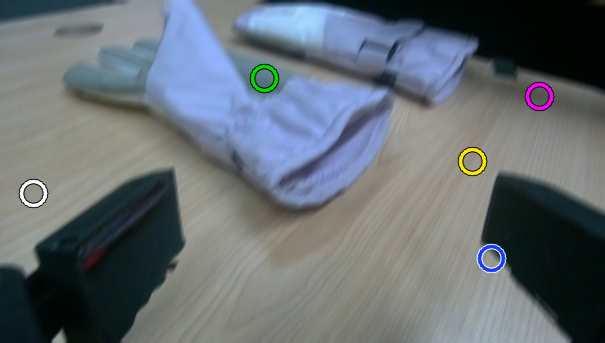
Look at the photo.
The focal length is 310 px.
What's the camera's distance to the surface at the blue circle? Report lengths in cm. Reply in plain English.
In this image, the depth of the surface at the blue circle is roughly 14.8 cm.

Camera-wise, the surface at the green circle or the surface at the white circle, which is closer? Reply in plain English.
Of the surface at the green circle and the surface at the white circle, the shallower in depth is the surface at the white circle.

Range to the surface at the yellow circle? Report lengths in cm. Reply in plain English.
The camera is separated from the surface at the yellow circle by 20.7 cm.

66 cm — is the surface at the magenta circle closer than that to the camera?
Yes.

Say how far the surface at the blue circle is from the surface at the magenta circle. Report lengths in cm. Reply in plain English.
The direct distance between the surface at the blue circle and the surface at the magenta circle works out to 21.5 cm.

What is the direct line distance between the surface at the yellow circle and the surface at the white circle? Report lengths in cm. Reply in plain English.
Straight-line distance, the surface at the yellow circle to the surface at the white circle: 26.4 cm.

